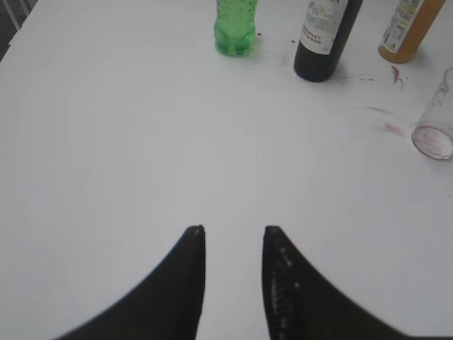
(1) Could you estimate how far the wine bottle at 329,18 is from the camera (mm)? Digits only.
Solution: 405
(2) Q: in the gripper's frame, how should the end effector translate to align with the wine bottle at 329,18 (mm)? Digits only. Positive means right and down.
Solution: [112, -85]
